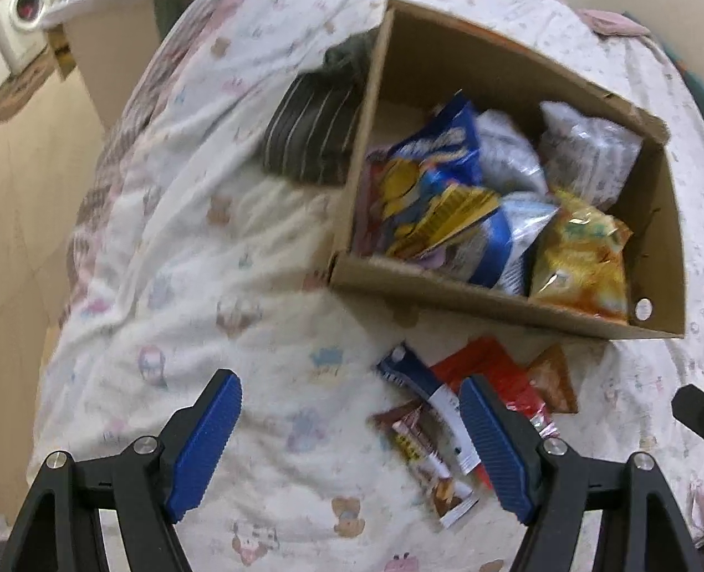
the spot at pixel <269, 405> depth value (meters)	0.191
camera range to the spot at pixel <205, 77> (meters)	0.268
farther of the spot at pixel <274, 159> and the spot at pixel <365, 327>	spot at pixel <274, 159>
the spot at pixel <381, 112> depth (from camera) (meters)	0.272
sensor-to-spot at pixel <575, 78> distance (meters)	0.187
the spot at pixel <381, 112> to the spot at pixel <194, 161> straight line (meters)	0.168
